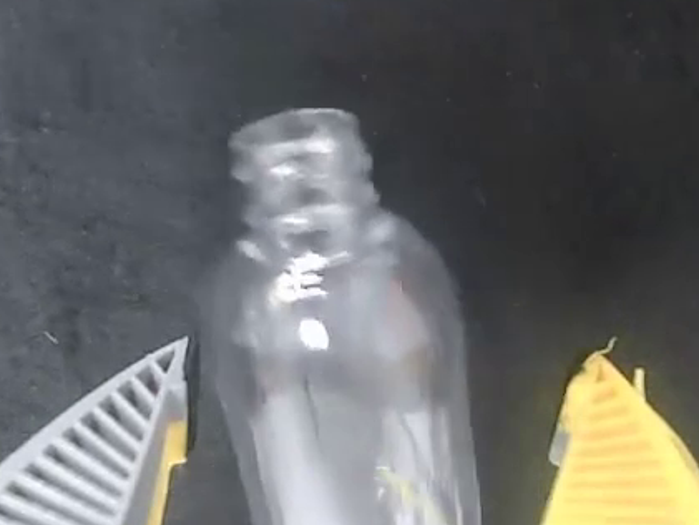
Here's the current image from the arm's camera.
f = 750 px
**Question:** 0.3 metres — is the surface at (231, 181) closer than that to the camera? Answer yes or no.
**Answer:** yes

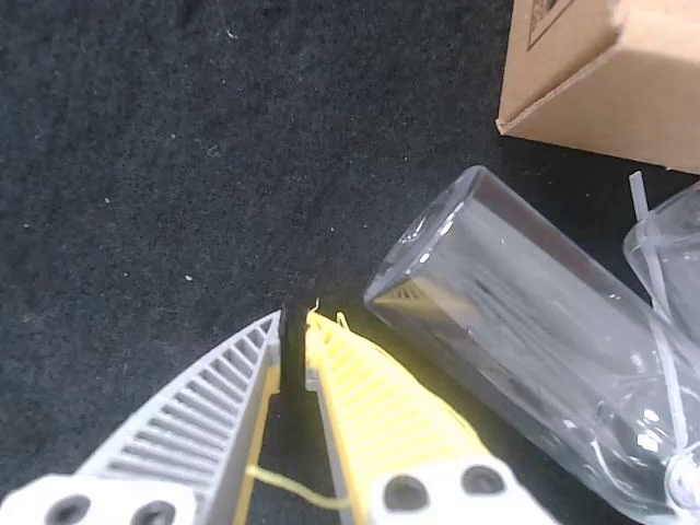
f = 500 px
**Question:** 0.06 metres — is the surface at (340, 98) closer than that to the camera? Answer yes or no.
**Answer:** no

